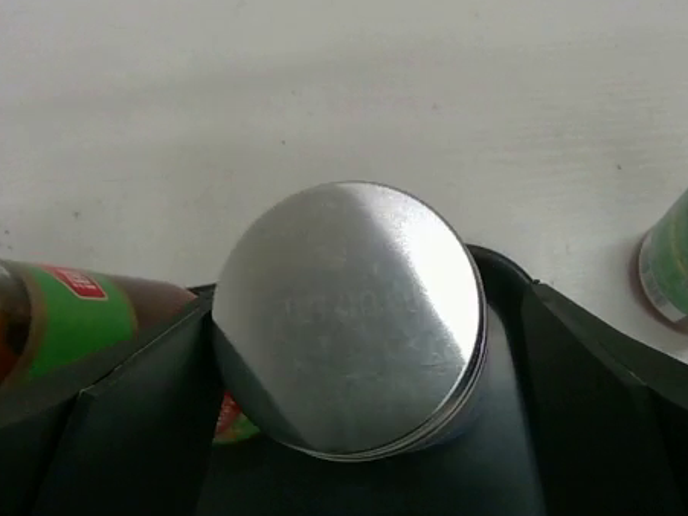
| L/R of the yellow-capped bottle at <45, 318> w.r.t. gripper | left |
| the yellow-capped bottle at <45, 318> distance from viewpoint | 125 mm |
